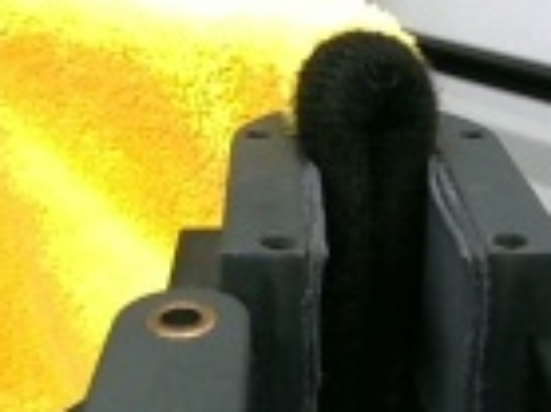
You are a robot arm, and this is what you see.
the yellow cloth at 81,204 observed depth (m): 0.168
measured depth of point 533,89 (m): 1.035
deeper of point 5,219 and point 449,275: point 5,219
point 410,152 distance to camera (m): 0.096
